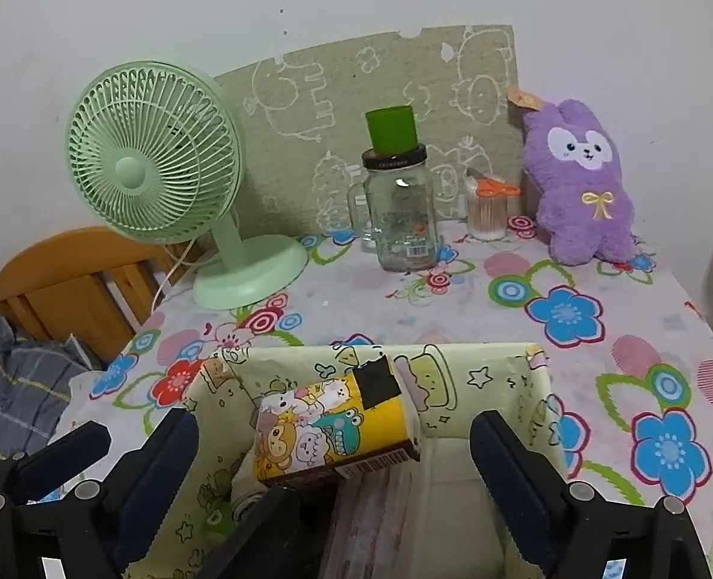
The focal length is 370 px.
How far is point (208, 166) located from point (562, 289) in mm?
383

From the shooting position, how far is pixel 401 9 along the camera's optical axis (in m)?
0.377

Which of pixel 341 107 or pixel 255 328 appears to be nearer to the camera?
pixel 255 328

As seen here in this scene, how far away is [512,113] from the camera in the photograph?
17.14 inches

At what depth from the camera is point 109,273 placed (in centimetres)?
65.5

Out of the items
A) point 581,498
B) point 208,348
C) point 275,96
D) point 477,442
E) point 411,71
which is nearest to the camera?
point 581,498

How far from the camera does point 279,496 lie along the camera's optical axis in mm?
96

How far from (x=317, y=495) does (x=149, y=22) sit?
25.45 inches

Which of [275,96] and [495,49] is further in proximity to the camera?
[275,96]

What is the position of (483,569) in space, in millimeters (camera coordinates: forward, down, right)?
(138, 139, 67)

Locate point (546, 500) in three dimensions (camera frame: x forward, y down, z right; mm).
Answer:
(65, 47, 44)

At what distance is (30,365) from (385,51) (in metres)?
1.061

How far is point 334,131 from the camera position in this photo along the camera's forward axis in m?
0.490

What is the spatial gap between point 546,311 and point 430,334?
0.399 feet

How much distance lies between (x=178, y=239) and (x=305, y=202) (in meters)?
0.225

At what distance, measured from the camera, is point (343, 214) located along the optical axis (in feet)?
1.846

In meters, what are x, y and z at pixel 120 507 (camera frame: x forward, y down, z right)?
(0.056, 0.046, -0.050)

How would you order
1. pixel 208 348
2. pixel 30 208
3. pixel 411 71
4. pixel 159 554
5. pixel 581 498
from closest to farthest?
pixel 581 498 < pixel 159 554 < pixel 208 348 < pixel 411 71 < pixel 30 208

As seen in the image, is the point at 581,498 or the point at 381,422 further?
the point at 381,422

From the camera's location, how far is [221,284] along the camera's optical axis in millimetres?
466

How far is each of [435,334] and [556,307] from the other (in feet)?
0.426

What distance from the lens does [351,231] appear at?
56.0 cm

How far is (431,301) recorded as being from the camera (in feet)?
1.247
